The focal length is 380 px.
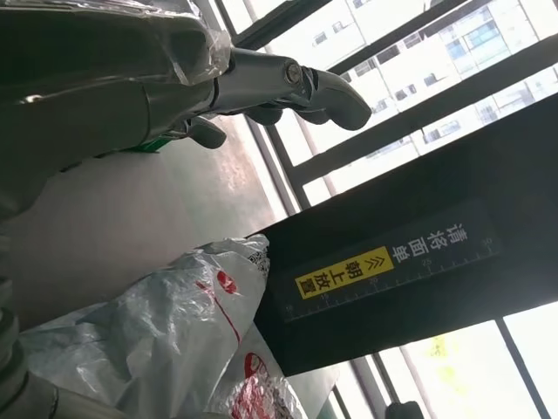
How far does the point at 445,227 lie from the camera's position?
283 mm

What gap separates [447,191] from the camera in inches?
11.15

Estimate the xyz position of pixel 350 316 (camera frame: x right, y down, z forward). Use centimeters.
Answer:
(6.0, 9.1, 32.2)

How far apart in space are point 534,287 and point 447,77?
9.216 feet

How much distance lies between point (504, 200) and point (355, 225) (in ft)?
0.354

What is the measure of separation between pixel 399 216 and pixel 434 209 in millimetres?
26

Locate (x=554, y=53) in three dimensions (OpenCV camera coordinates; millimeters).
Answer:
(1718, -973, 2357)

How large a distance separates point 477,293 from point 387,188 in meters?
0.102

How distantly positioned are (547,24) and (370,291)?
9.398 ft

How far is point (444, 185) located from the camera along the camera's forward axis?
0.284 m

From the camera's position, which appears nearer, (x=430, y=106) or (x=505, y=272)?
(x=505, y=272)

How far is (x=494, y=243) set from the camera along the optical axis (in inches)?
10.72

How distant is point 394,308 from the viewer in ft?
1.005

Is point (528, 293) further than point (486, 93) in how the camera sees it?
No

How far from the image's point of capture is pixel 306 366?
345mm

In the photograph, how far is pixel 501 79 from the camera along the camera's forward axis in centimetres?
249.9

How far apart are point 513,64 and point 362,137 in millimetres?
1057

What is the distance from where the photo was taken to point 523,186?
0.262 metres

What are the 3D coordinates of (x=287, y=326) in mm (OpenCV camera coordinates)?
(7, 107, 345)

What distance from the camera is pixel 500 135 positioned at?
0.265m
